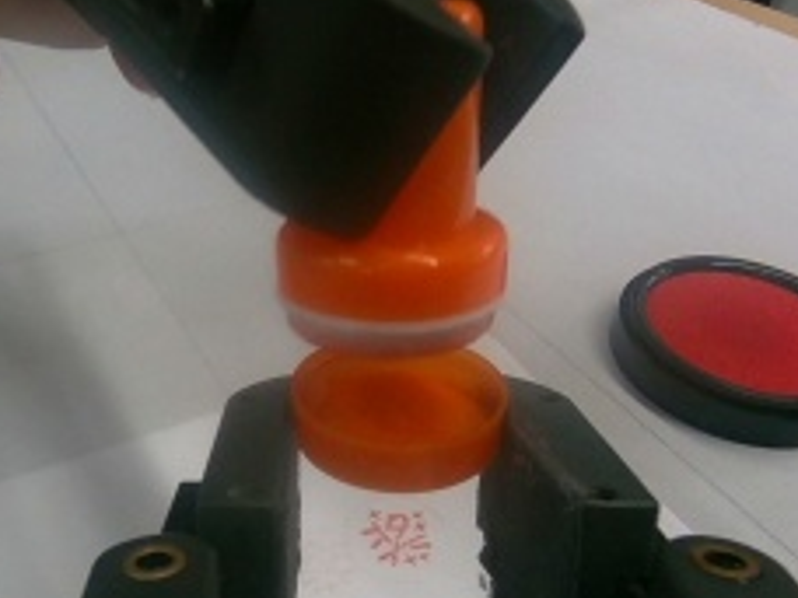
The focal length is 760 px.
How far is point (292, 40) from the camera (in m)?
0.064
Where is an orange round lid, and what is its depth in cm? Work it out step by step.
Position in the image: (400, 417)
Edge pixels: (295, 421), (502, 421)
Size in the image = 502 − 295 = 207 px
Real size ≈ 2.2 cm
Distance = focal length × real size ÷ size in the image = 760 × 2.2 ÷ 207 = 8.1 cm
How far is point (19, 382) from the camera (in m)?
0.205
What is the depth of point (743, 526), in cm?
17.6
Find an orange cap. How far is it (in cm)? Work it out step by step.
Position in the image: (383, 292)
Edge pixels: (277, 251), (483, 213)
Size in the image = √((483 − 277)² + (251 − 213)²) = 209 px
Real size ≈ 2.3 cm
Distance = focal length × real size ÷ size in the image = 760 × 2.3 ÷ 209 = 8.4 cm
